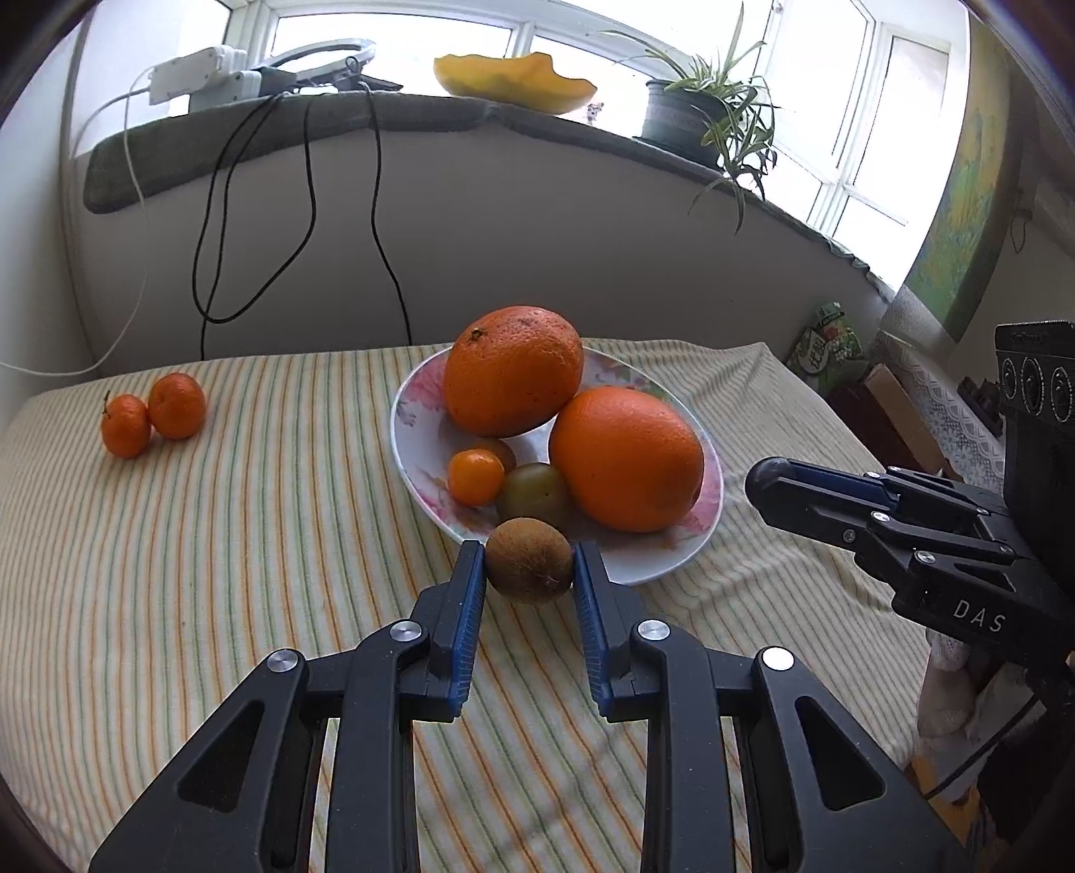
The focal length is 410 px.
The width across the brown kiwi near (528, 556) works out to 0.9 inches.
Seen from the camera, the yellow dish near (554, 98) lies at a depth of 12.2 inches.
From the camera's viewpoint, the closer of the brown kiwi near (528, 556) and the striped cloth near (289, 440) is the brown kiwi.
